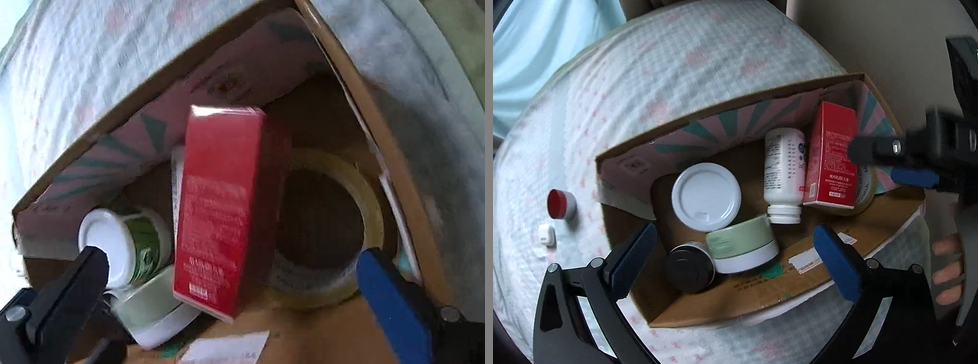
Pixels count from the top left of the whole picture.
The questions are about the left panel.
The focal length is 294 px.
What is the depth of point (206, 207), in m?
0.138
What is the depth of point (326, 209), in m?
0.187
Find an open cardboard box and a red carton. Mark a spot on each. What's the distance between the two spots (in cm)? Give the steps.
Open cardboard box: at (330, 48), depth ≈ 9.4 cm
Red carton: at (225, 203), depth ≈ 13.3 cm
Gap in the image plane ≈ 6.9 cm
Depth gap = 13.3 − 9.4 = 3.9 cm
Distance = √(gap in the image plane² + depth gap²) = √(6.9² + 3.9²) = 7.9 cm
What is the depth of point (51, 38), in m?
0.384
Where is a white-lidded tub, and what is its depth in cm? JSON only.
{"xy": [120, 245], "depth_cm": 21.3}
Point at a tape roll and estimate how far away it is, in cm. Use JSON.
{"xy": [330, 223], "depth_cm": 18.5}
